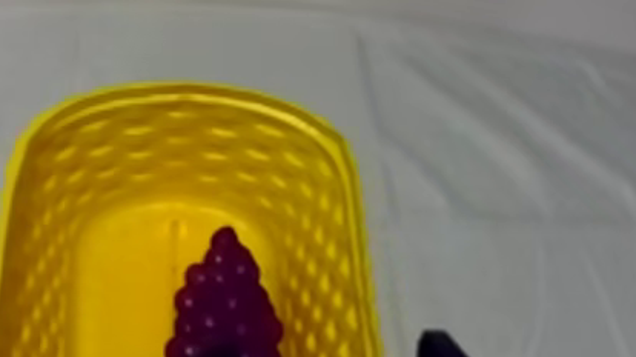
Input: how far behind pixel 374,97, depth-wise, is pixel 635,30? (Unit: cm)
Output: 9.6 cm
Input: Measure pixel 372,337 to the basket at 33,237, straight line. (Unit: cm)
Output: 17.8 cm
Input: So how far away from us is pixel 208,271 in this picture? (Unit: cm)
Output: 32.1 cm
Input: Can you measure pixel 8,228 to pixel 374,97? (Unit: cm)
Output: 30.0 cm
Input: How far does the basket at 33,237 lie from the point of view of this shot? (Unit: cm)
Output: 28.2 cm
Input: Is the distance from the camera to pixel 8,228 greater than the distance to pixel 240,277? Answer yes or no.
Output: no
